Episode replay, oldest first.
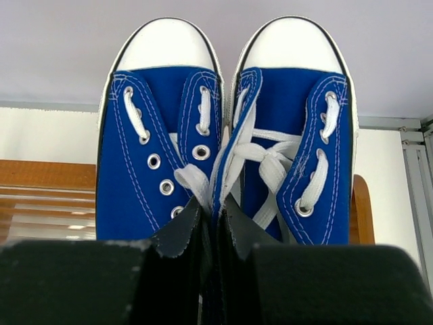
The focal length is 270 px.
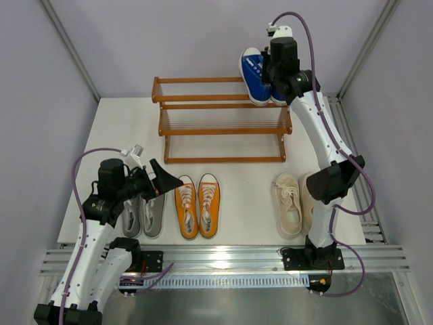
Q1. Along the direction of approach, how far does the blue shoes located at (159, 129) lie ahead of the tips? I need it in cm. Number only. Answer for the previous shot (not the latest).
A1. 3.1

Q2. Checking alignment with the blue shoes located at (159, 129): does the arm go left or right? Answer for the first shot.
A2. left

